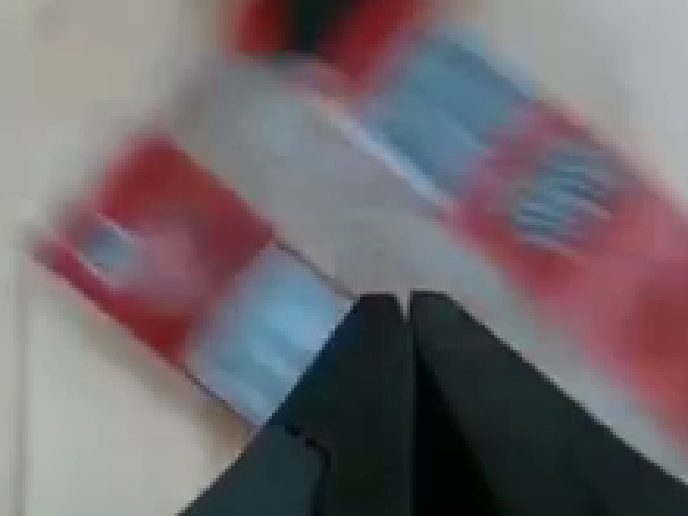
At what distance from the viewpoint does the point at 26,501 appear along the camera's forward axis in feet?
0.814

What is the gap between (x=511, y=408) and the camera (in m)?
0.078

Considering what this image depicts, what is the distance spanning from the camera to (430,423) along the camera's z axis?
84mm

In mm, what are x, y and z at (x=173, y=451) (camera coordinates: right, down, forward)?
(-43, 48, 256)

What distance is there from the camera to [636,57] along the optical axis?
306mm

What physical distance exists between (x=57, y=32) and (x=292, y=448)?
0.241 meters

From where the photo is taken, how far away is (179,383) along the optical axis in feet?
0.857

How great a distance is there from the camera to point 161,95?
284 mm

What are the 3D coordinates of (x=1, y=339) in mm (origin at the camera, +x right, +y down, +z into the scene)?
(-88, 21, 258)

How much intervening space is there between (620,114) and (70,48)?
162 mm

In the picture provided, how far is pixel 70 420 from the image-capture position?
255mm

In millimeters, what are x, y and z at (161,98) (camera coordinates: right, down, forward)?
(-52, -46, 283)

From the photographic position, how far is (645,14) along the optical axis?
1.020 ft

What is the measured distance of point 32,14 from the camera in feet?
0.937
